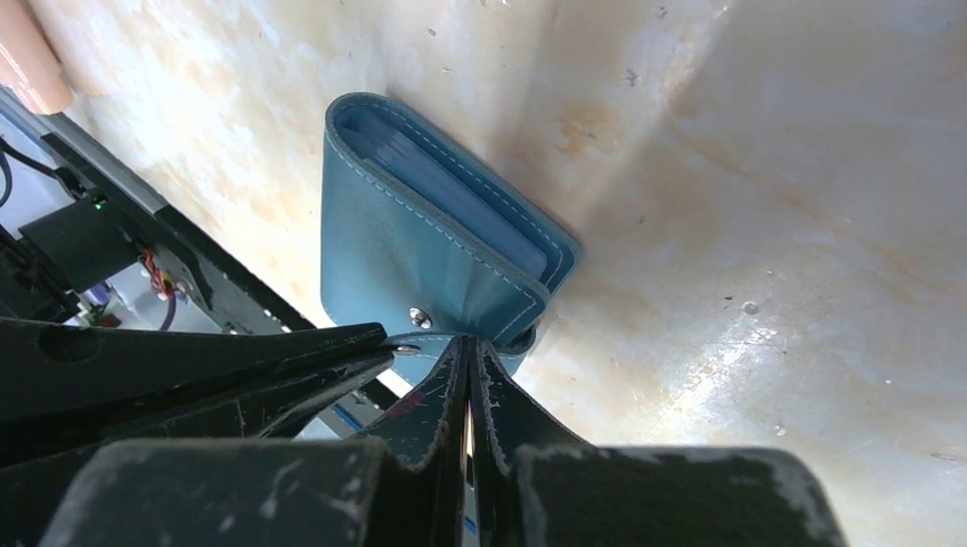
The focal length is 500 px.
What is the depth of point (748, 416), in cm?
12.3
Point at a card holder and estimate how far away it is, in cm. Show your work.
Location: (448, 256)
Opposite edges: (322, 175), (533, 341)
Apparent span = √((533 - 322)² + (341 - 175)²) = 268 px
Actual span ≈ 7.4 cm
Depth = focal length · actual span / apparent span = 500 · 7.4 / 268 = 13.8 cm
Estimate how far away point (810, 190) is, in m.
0.083
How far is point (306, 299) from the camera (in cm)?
27.4
